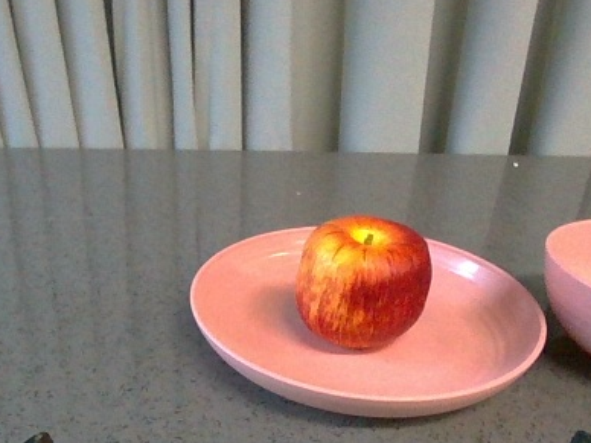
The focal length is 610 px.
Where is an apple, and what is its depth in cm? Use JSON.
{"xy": [363, 279], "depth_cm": 29.5}
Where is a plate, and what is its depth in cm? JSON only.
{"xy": [463, 352], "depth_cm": 33.2}
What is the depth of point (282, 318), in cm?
35.8
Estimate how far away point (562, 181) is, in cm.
63.9
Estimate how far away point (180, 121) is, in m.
0.704
